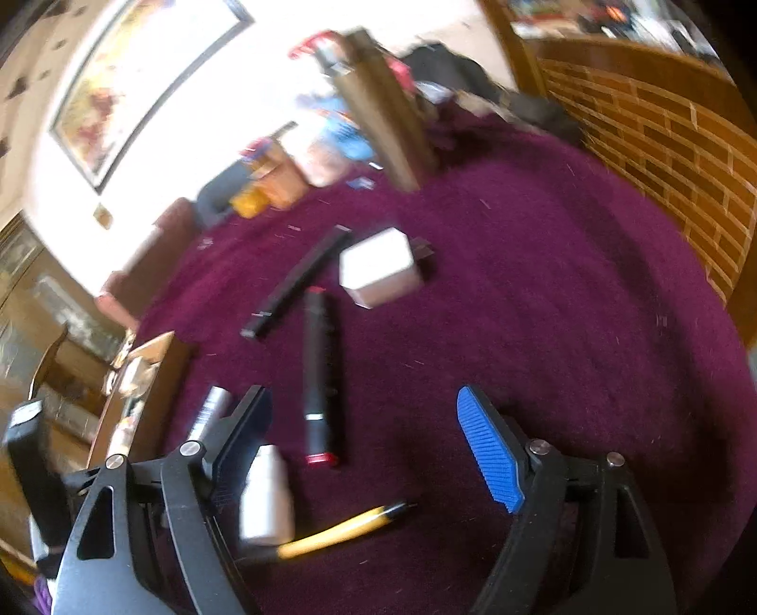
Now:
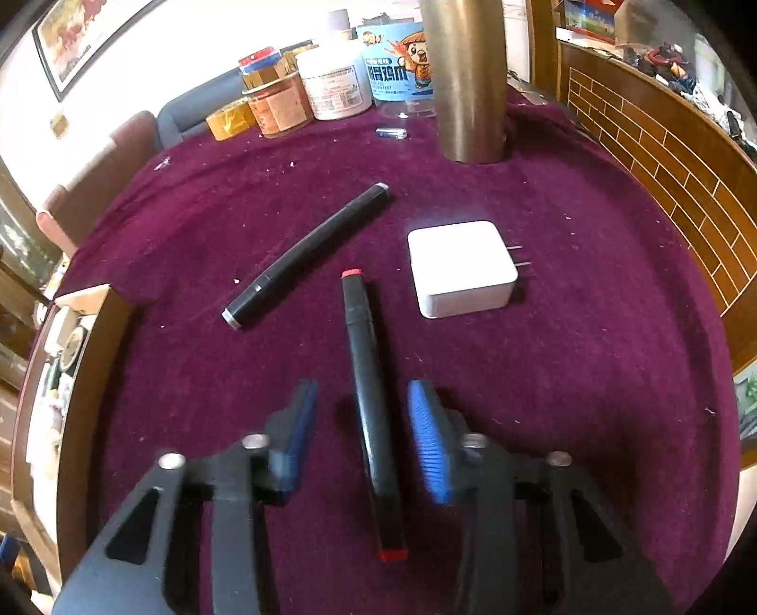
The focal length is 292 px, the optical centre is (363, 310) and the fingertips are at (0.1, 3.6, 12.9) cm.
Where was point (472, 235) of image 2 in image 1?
[383, 242]
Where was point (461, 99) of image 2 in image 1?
[387, 142]
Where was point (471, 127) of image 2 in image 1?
[404, 161]
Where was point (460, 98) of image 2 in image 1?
[386, 142]
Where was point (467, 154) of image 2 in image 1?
[410, 183]
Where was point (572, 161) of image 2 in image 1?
[498, 155]
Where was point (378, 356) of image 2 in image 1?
[328, 341]
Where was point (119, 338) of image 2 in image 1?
[179, 373]
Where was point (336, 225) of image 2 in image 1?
[312, 263]
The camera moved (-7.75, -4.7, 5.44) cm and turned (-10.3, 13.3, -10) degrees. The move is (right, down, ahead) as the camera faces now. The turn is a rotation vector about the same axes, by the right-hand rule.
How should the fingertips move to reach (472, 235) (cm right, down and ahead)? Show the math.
Same point in image 1: (383, 242)
Lens distortion: small
Without the rotation = (383, 242) rotated by (10.3, -13.3, 10) degrees = (331, 182)
Disparity in x = 331 - 472 = -141 px
Pixels from centre = 331 - 363 = -32 px
Depth = (focal length * move right - pixels from centre * move ahead) / disparity = (292 * (-7.75) - (-32) * 5.44) / (-141) = (-2263 - (-174.08)) / (-141) = -2088.92 / (-141) = 14.8 cm
Right of the camera ~ 6.0 cm
Down from the camera ~ -4.1 cm
Offset = (right, down, depth) - fingertips = (6.0, -4.1, 14.8) - (0.1, 3.6, 12.9) = (5.9, -7.7, 1.9) cm
Between the fingers? no
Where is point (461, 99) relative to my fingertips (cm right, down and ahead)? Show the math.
Same point in image 1: (387, 142)
Lens distortion: too large to triangulate
Depth ~ 17.7 cm
Right of the camera ~ 7.8 cm
Down from the camera ~ -16.8 cm
Offset = (right, down, depth) - fingertips = (7.8, -16.8, 17.7) - (0.1, 3.6, 12.9) = (7.7, -20.4, 4.8) cm
Between the fingers? no
